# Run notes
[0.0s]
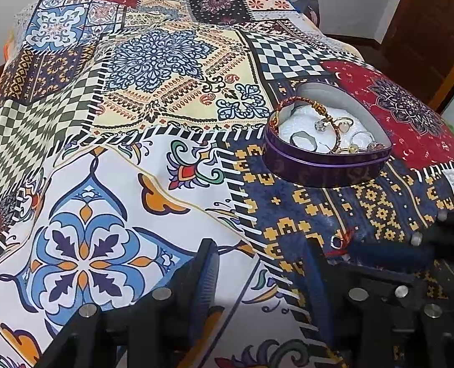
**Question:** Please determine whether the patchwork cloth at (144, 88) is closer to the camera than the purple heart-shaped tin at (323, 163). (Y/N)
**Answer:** N

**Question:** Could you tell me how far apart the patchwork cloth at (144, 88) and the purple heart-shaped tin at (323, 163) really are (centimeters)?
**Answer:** 17.5 centimetres

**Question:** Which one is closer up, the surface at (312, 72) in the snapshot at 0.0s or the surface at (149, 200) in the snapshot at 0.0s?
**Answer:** The surface at (149, 200) in the snapshot at 0.0s

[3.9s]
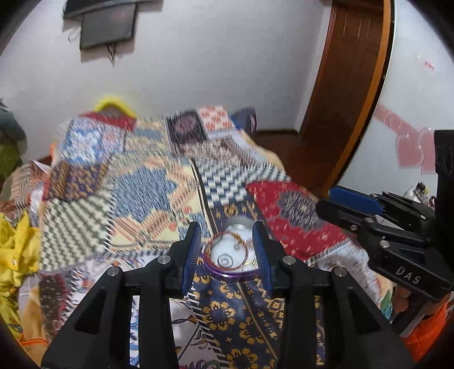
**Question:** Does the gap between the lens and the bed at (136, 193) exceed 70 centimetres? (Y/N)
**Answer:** N

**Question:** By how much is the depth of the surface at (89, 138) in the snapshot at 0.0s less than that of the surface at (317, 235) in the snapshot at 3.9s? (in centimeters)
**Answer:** 10.1 centimetres

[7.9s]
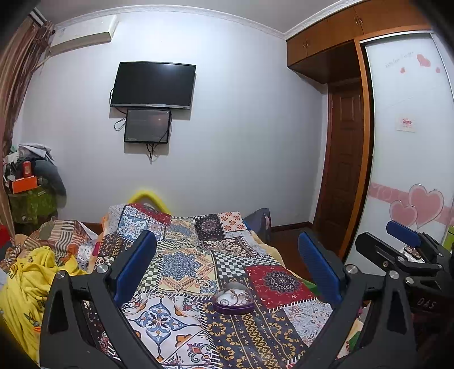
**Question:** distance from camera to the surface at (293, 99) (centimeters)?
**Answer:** 176.5 centimetres

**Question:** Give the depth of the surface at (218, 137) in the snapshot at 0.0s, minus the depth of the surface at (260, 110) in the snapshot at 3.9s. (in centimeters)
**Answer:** -148.1 centimetres

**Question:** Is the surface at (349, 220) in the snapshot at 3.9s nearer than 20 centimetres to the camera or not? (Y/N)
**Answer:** Y

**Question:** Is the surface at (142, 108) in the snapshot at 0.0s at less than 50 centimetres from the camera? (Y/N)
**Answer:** Y

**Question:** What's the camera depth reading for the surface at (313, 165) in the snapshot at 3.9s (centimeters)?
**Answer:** 167.4 centimetres

